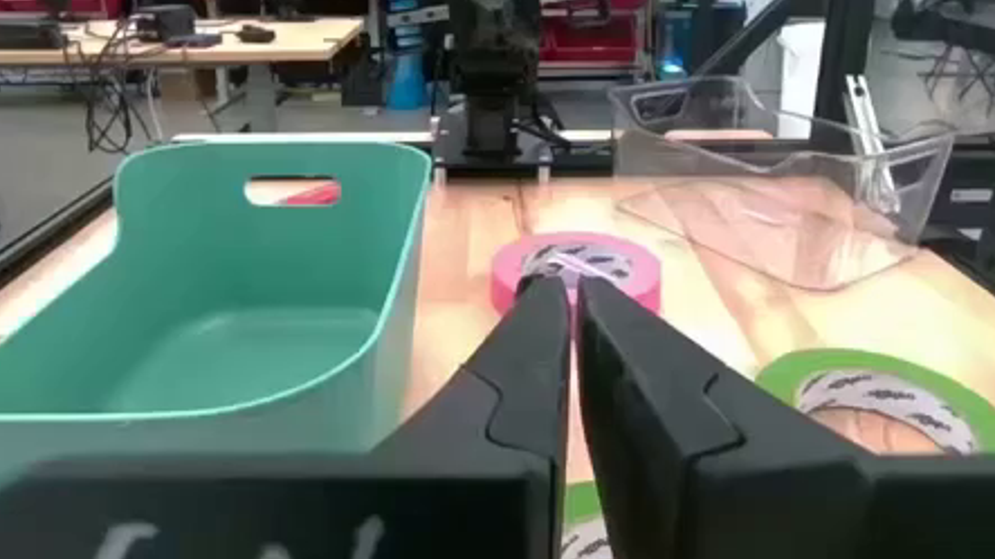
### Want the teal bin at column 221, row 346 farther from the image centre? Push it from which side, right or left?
right

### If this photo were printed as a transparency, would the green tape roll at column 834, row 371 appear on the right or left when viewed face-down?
left

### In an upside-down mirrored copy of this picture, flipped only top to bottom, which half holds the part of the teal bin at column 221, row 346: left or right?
left

